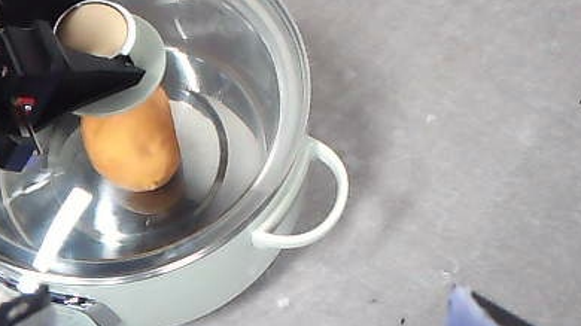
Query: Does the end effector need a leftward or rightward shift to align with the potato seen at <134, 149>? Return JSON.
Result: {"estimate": "left"}
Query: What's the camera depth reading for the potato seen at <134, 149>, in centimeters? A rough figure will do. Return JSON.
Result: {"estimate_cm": 43}
